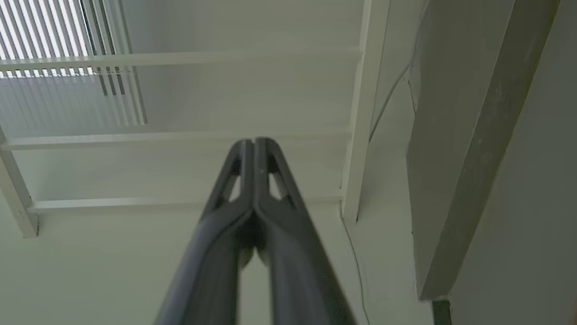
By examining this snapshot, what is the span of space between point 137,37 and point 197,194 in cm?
43.3

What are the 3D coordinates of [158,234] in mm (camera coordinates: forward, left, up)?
(1024, 341, -190)

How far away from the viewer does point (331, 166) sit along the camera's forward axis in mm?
1071

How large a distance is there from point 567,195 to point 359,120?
38.4 cm

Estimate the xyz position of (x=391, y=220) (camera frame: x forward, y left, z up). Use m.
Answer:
(1.090, -0.271, -0.148)

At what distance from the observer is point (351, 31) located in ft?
3.337

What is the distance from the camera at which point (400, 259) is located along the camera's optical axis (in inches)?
42.57

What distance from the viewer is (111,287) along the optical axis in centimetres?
98.7

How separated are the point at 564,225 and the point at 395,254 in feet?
1.516

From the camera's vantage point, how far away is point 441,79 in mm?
877

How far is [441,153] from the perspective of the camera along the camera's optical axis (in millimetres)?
902

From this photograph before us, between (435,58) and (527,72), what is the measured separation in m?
0.232

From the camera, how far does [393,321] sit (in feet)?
3.477

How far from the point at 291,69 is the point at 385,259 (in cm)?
55.3

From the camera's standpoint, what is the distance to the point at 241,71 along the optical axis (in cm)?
103.3

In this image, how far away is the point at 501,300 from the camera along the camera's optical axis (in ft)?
2.818

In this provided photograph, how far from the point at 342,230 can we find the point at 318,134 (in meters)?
0.300

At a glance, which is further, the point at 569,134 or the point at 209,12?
the point at 209,12

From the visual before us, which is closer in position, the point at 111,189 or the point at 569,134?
the point at 569,134

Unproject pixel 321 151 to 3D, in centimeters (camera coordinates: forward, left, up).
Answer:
(107.6, -9.0, 3.1)

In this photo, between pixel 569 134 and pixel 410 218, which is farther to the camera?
pixel 410 218
